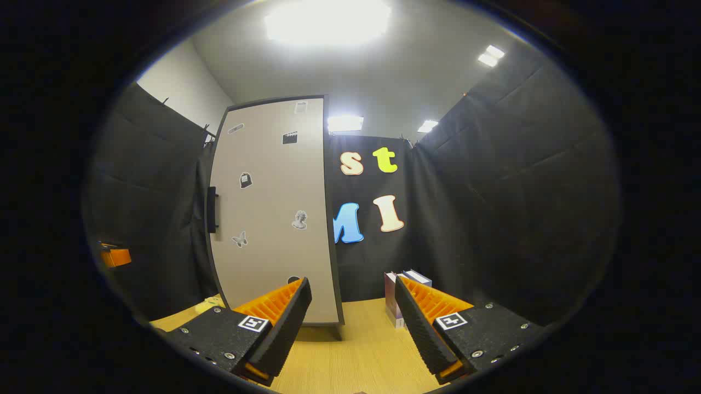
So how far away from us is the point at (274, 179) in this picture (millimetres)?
Maybe 435 millimetres.
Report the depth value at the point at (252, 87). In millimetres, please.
Maybe 1927 millimetres.
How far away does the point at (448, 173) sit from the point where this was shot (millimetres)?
Approximately 800 millimetres.
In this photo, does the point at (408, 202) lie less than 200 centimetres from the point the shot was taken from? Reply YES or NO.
YES
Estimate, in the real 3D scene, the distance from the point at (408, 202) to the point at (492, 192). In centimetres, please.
roughly 70.9 centimetres
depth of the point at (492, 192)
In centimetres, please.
That's 53.5 centimetres.
